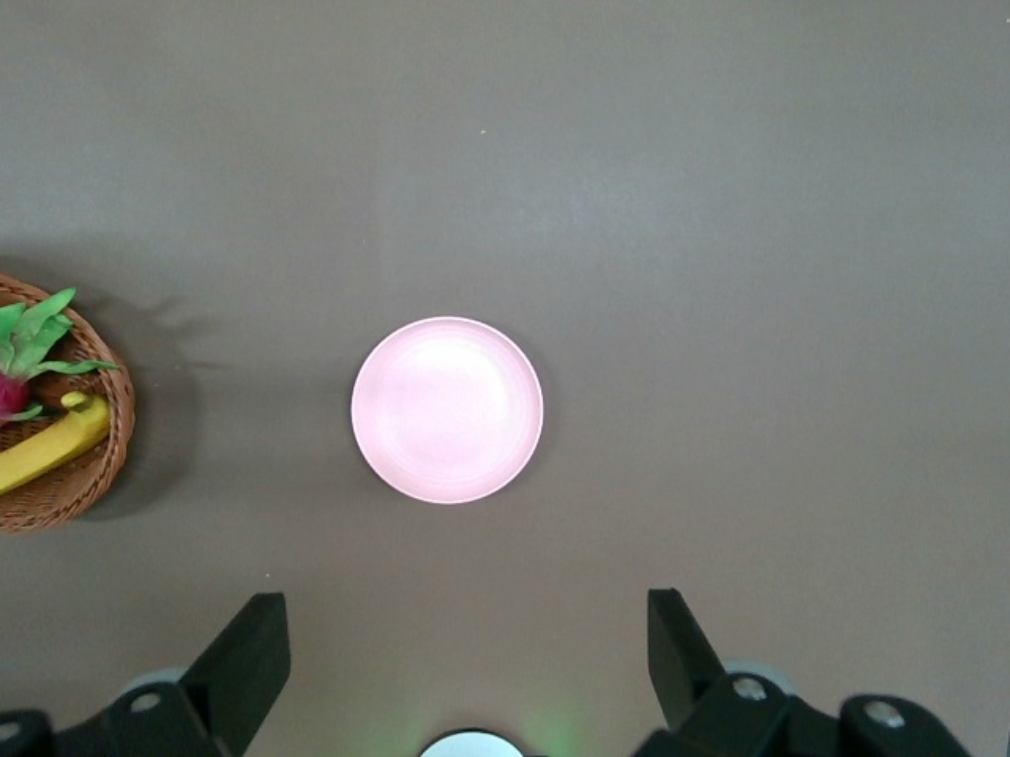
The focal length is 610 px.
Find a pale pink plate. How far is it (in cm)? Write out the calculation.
Pixel: (447, 402)
Edge pixels: (352, 410), (542, 410)
Size in the image = 542 - 352 = 190 px
Real size ≈ 19.6 cm
Depth = focal length × real size / size in the image = 610 × 19.6 / 190 = 62.9 cm
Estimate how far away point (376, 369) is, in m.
0.63
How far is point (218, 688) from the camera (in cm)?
11.5
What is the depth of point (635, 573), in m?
0.69
